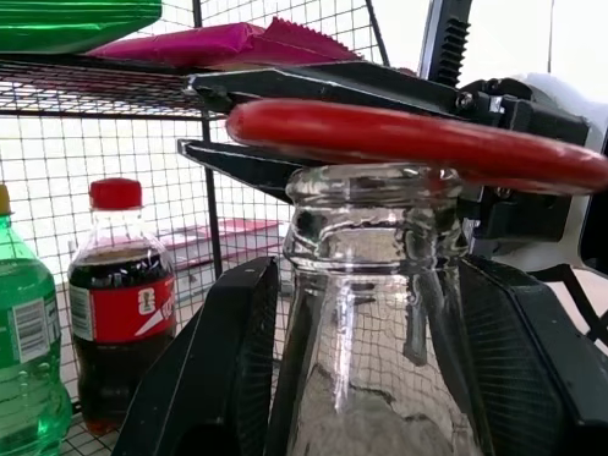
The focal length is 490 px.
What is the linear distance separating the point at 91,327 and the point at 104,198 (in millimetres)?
81

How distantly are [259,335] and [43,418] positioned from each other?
0.275 meters

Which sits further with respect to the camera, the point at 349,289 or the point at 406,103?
the point at 406,103

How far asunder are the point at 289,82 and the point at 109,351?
0.260 meters

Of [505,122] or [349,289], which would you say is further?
[505,122]

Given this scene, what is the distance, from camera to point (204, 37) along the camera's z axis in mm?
175

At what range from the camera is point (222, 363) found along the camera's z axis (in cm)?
6.9

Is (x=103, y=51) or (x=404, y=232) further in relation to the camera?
(x=103, y=51)

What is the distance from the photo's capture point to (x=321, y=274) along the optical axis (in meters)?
0.084

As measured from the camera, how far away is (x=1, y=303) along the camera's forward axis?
0.260 m

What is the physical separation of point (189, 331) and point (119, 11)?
0.373ft

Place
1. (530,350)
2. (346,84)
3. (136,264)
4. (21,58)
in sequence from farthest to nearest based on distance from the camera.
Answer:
1. (136,264)
2. (21,58)
3. (346,84)
4. (530,350)

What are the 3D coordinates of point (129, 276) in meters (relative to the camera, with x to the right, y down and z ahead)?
(-0.105, 0.030, 0.297)

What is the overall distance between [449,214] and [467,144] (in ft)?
0.054

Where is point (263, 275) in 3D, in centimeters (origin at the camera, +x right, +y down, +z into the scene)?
(-0.7, 0.9, 9.2)

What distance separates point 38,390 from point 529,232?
28.5cm

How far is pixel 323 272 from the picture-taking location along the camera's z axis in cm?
8.4

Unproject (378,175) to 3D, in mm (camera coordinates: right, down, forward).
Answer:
(12, -8, 77)

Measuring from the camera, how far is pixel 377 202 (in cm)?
8.0

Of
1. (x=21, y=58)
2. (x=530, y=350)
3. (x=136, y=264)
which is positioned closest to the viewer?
(x=530, y=350)

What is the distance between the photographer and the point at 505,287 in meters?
0.079

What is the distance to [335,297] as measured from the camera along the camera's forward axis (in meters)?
0.082

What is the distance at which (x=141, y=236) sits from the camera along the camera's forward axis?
30.5 centimetres
